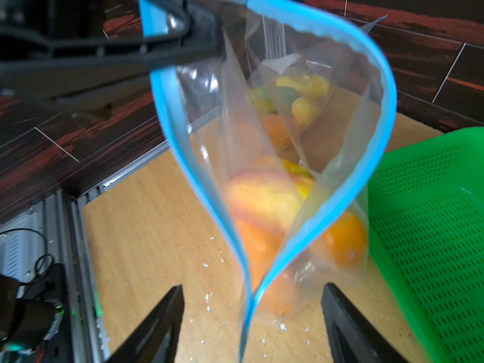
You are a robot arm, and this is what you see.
Question for the scene: gripper goes 50 centimetres ahead in its facing direction — is the basket at column 452, row 187 still beyond it? (Y/N)
Answer: N
Sideways move to line up with the basket at column 452, row 187, please. Measure in centimetres.
Answer: right by 34.1 centimetres
